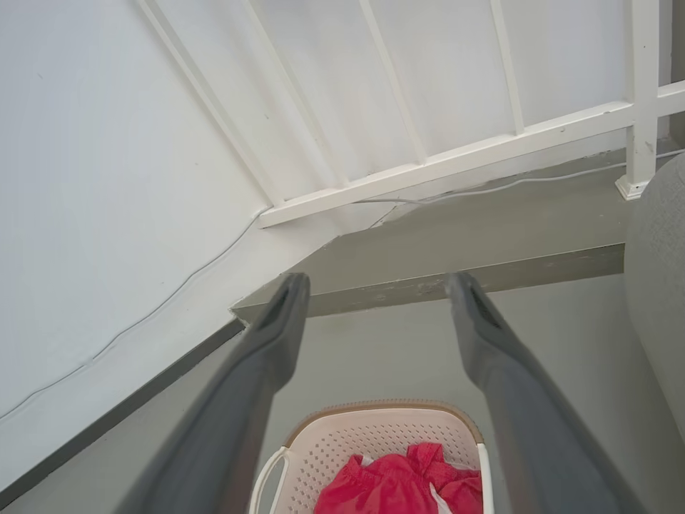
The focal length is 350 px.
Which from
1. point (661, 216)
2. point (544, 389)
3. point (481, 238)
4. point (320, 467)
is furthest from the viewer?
point (481, 238)

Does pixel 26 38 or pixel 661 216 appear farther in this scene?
pixel 26 38

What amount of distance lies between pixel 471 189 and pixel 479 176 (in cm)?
3.8

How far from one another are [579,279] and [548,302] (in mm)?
76

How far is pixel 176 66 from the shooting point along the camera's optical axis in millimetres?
762

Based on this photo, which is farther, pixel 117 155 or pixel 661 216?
pixel 117 155

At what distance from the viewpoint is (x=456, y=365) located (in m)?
0.608

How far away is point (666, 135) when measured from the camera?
2.224 feet

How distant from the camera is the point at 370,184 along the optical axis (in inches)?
30.23

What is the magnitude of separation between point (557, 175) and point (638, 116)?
0.233 m

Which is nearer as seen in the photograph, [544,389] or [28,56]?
[544,389]

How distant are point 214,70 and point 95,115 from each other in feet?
0.850

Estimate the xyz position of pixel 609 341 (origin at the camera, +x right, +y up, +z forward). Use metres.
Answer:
(0.417, -0.132, 0.507)

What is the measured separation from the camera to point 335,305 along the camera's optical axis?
2.805 ft

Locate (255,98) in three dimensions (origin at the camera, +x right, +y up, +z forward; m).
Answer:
(-0.202, 0.373, 0.833)

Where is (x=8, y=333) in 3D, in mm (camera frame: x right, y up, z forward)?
(-713, -164, 768)

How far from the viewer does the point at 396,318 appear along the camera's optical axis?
76.1 centimetres

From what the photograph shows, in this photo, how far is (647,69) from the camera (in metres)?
0.497

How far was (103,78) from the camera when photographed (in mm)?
720

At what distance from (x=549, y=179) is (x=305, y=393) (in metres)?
0.719

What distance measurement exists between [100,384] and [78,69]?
719 mm

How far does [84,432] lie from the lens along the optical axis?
916mm

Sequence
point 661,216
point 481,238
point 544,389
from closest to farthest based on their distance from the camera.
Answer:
point 544,389
point 661,216
point 481,238
